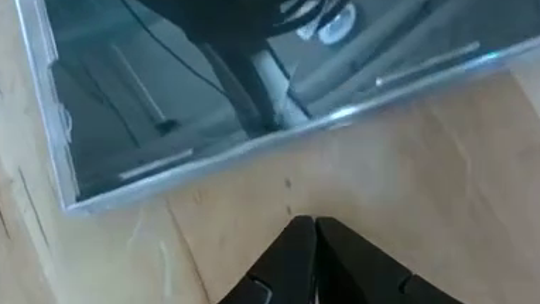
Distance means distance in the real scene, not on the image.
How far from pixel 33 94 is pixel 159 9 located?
0.04 m

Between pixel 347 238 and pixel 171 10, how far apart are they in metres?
0.08

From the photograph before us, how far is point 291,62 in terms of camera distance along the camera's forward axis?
0.12m

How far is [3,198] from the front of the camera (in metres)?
0.12

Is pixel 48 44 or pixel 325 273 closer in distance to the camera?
pixel 325 273

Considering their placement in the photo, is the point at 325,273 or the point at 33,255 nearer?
the point at 325,273

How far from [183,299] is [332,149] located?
0.05 m

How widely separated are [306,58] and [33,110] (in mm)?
70

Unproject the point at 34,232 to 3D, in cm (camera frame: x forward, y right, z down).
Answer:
(11.3, -5.7, 2.0)

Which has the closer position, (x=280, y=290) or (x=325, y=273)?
(x=280, y=290)

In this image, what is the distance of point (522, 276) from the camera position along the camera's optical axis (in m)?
0.08

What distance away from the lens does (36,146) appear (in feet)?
0.38

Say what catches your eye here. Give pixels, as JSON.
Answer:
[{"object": "case", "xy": [284, 38]}]

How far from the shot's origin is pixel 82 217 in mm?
112

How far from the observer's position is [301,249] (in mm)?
85

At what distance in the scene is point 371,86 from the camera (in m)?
0.11

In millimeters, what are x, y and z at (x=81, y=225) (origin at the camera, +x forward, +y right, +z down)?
(111, -45, 18)

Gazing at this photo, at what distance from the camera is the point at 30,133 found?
117 mm
